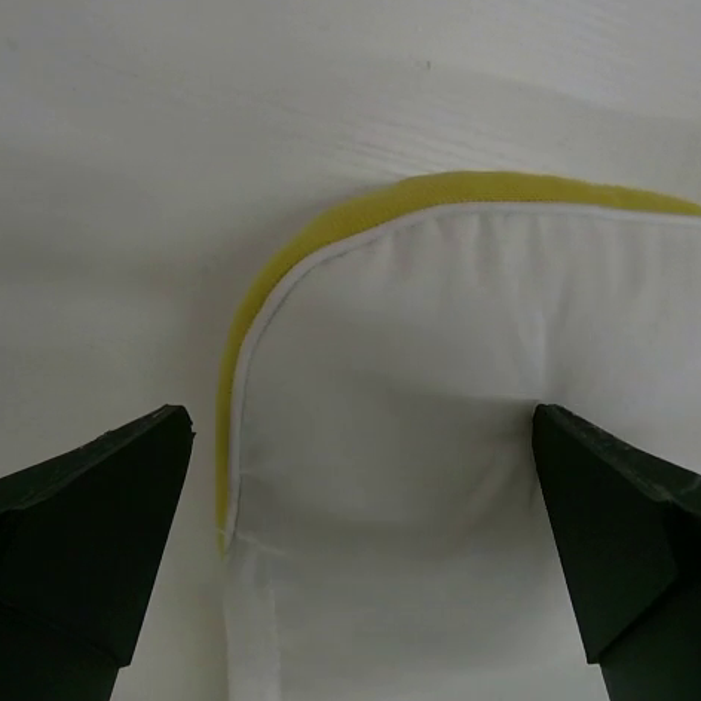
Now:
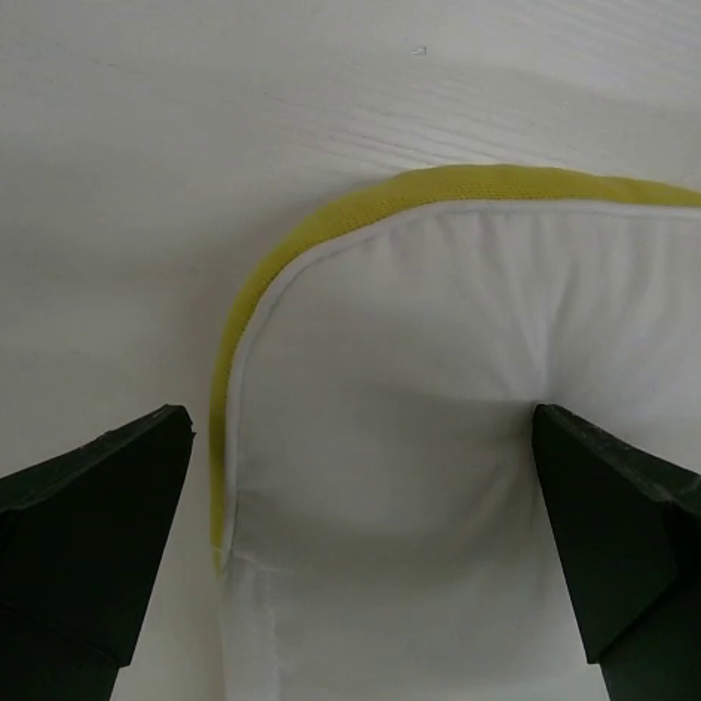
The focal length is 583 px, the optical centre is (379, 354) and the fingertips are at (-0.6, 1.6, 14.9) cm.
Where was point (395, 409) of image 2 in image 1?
[391, 402]
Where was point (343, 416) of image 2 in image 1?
[344, 407]
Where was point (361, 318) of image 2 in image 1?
[362, 315]
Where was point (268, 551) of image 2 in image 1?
[269, 534]
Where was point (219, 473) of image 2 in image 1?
[224, 459]
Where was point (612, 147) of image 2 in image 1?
[603, 160]
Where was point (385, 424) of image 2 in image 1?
[381, 415]
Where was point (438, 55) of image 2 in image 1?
[441, 70]
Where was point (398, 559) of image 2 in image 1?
[391, 541]
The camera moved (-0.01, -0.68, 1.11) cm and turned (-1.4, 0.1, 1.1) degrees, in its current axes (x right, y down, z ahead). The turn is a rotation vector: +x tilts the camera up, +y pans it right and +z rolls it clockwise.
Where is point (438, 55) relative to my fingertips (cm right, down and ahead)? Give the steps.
Match in image 1: (441, 70)
Lens distortion: small
Corrected for the turn = (441, 70) rotated by (1.4, -0.1, -1.1) degrees = (435, 51)
Shift in y = 51 − 55 = -4 px, too small to triangulate
Depth ≈ 17.1 cm
Right of the camera = (x − centre x) × depth / focal length = (438 − 379) × 17.1 / 583 = 1.7 cm
Down from the camera = (y − centre y) × depth / focal length = (55 − 354) × 17.1 / 583 = -8.8 cm
From the fingertips = (right, down, depth) − fingertips = (1.7, -8.8, 17.1) − (-0.6, 1.6, 14.9) = (2.3, -10.4, 2.2) cm
Between the fingers? no
